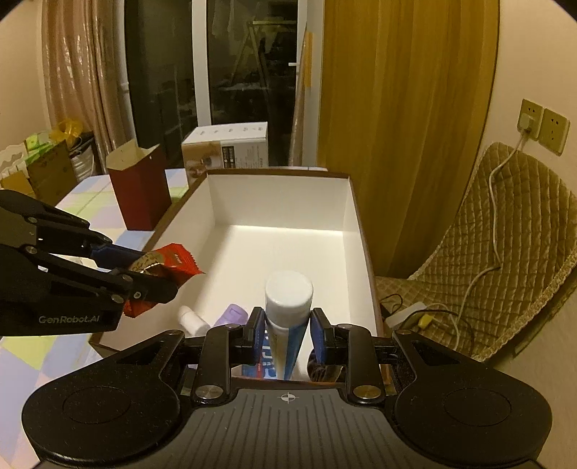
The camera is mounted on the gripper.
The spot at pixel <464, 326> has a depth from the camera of 57.5 cm.
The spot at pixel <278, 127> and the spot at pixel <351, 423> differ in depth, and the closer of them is the spot at pixel <351, 423>.
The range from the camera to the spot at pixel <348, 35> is 47.7 cm.
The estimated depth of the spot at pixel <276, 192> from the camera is 44.6 cm.
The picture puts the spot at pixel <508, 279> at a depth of 45.0 cm.
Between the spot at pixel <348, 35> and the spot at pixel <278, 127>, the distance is 136.5 cm.
